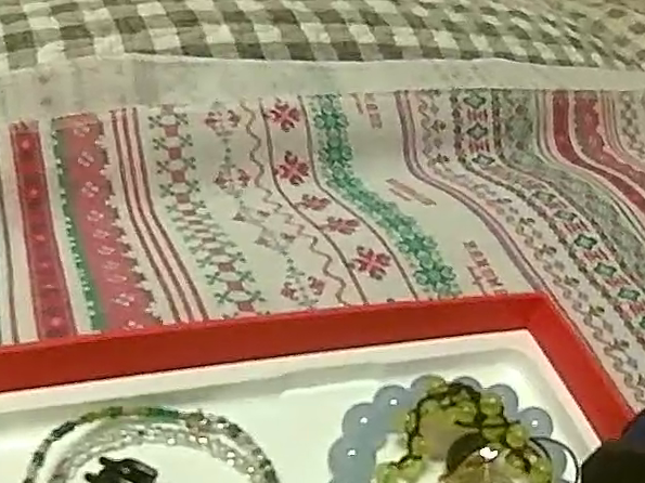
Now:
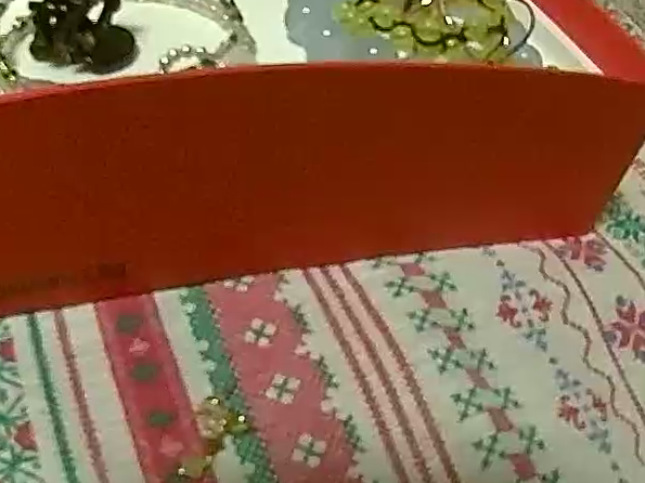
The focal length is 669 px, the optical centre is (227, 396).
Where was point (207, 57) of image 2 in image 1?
out of view
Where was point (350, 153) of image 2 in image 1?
out of view
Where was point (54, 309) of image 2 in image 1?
out of view
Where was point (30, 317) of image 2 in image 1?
out of view
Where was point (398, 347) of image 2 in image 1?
out of view
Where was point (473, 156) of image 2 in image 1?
out of view
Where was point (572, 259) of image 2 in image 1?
out of view
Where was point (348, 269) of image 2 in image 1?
out of view
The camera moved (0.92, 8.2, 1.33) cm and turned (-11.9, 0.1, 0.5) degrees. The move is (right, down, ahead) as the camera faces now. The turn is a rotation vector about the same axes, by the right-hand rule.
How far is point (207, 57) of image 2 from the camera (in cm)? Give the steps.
Match in image 1: out of view, so can't triangulate
Depth by eye ≈ 13.0 cm
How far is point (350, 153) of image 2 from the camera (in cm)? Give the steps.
Match in image 1: out of view, so can't triangulate
Depth by eye ≈ 12.5 cm
